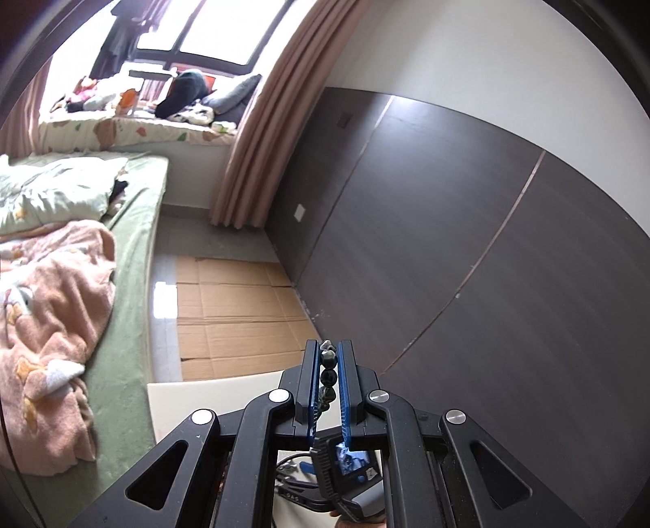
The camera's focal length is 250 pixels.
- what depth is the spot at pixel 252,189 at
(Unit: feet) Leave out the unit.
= 5.0
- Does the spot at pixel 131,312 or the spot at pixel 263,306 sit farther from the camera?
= spot at pixel 263,306
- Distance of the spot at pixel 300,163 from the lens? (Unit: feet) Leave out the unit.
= 5.0
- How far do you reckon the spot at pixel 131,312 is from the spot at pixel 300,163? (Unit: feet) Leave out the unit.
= 4.6
